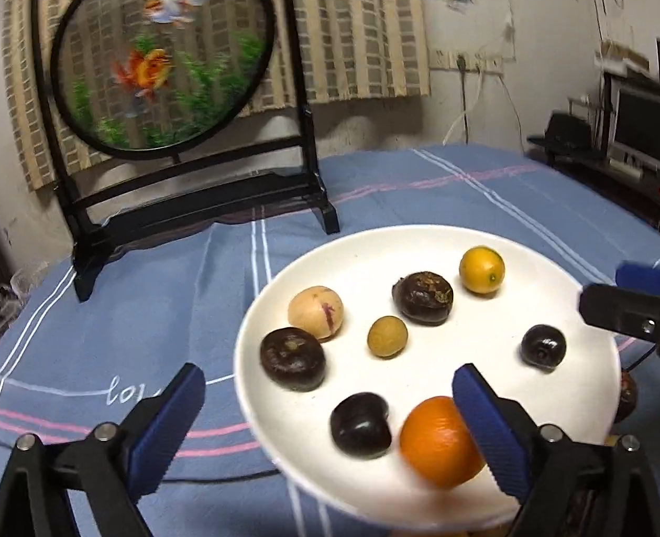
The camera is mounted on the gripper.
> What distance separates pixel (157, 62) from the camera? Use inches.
11.3 inches
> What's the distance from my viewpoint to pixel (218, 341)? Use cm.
23.3 centimeters
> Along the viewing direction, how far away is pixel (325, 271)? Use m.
0.270 meters
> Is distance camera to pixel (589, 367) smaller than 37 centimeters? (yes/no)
yes
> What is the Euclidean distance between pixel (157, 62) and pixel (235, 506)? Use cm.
43.3 centimeters
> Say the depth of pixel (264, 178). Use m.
0.401 meters
